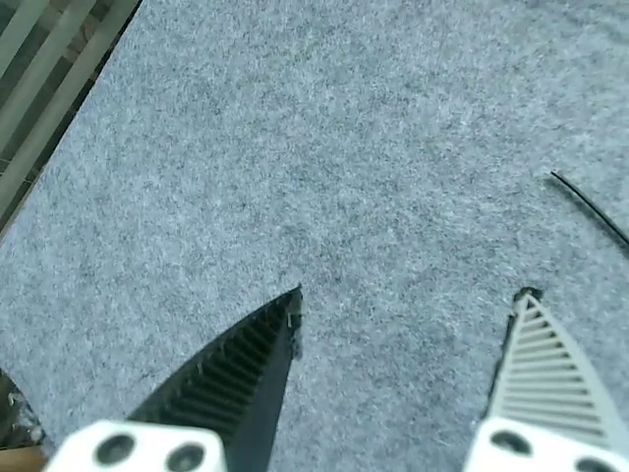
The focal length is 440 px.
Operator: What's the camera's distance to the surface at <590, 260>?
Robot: ~14.9 cm
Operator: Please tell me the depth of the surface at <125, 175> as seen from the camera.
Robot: ~25.5 cm
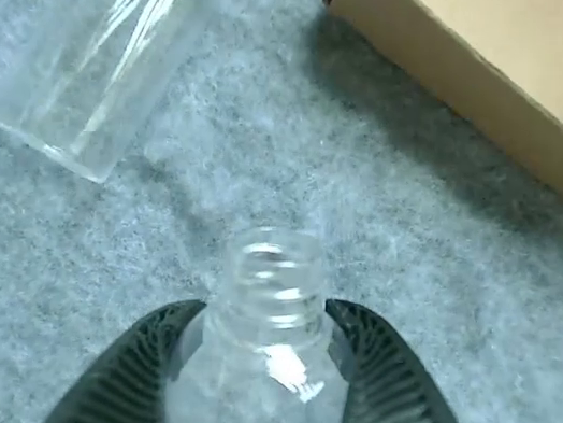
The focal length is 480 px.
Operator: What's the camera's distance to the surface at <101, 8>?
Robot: ~18.5 cm
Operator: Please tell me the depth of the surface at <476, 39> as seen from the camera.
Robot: ~19.1 cm
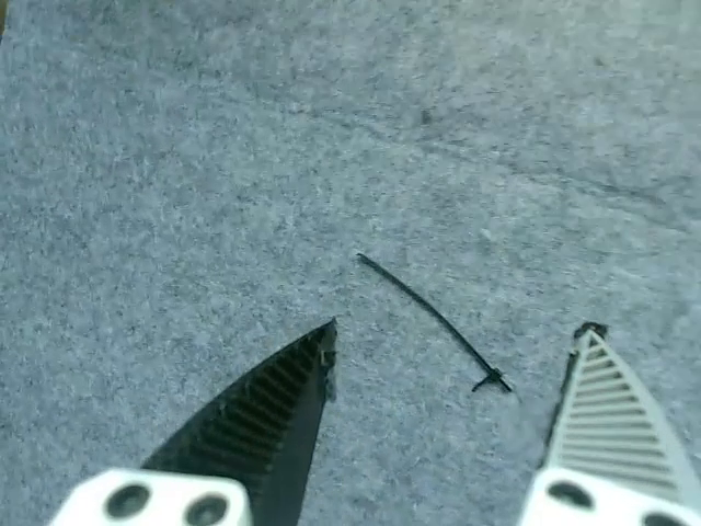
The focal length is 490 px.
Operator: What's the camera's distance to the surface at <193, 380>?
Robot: ~24.7 cm
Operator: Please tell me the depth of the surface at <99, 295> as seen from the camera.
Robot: ~26.8 cm
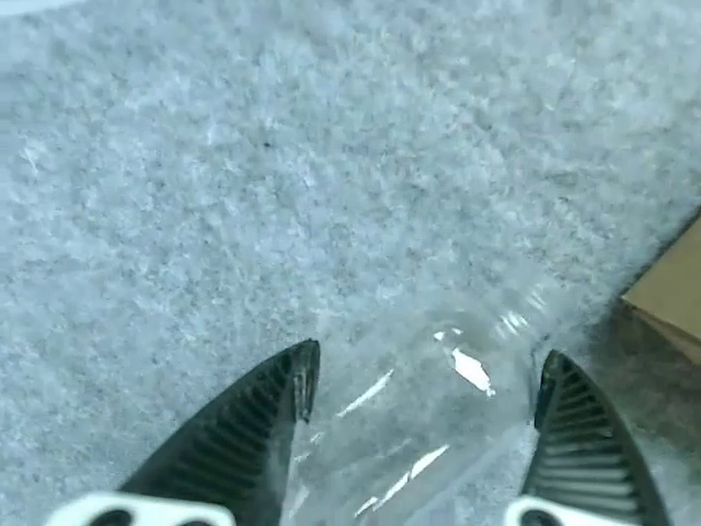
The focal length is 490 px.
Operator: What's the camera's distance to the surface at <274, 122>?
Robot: ~12.7 cm
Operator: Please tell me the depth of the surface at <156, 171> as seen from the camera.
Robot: ~13.1 cm
